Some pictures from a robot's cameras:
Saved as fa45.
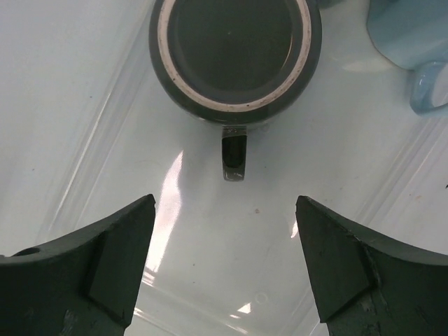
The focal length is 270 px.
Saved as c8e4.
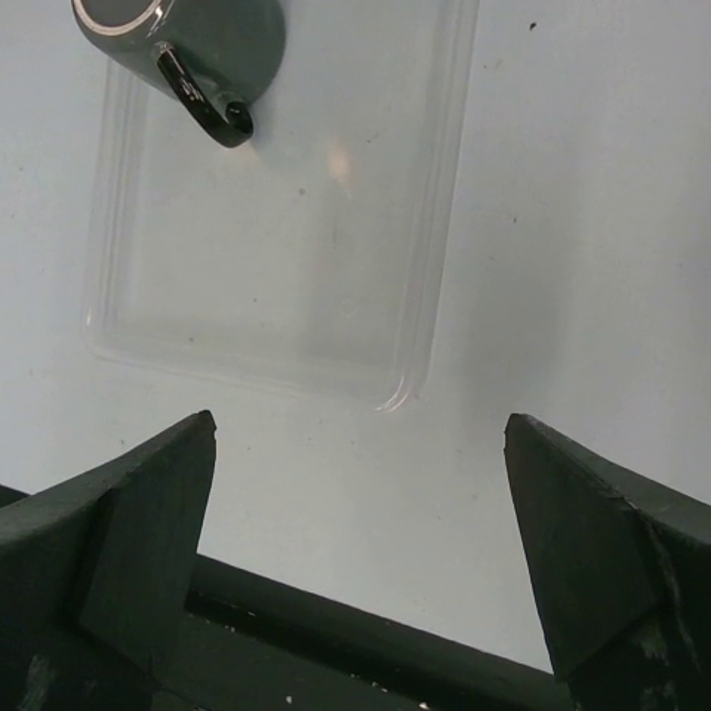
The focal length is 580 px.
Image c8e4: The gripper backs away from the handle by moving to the right.
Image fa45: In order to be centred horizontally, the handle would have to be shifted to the left.
